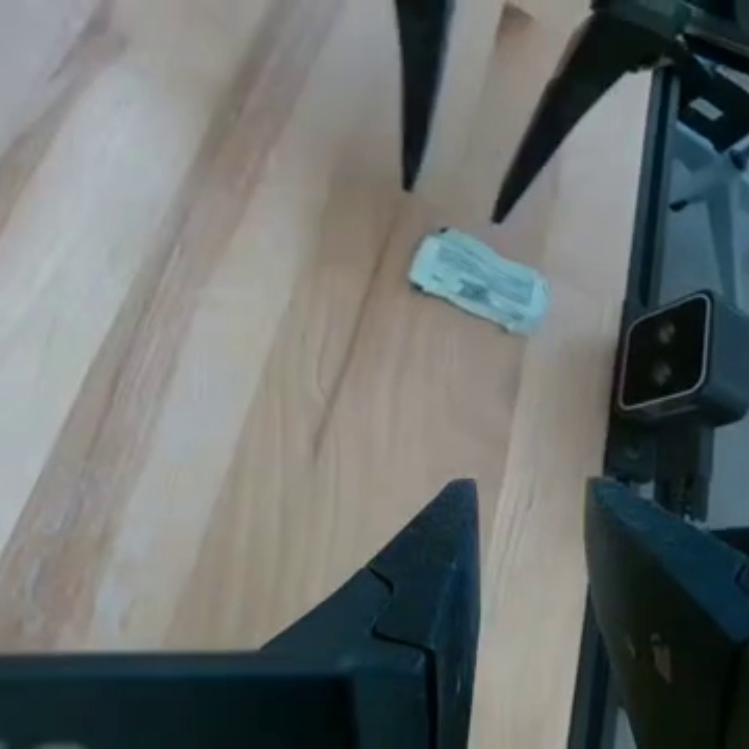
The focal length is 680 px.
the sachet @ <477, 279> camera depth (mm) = 262
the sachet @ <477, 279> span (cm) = 6
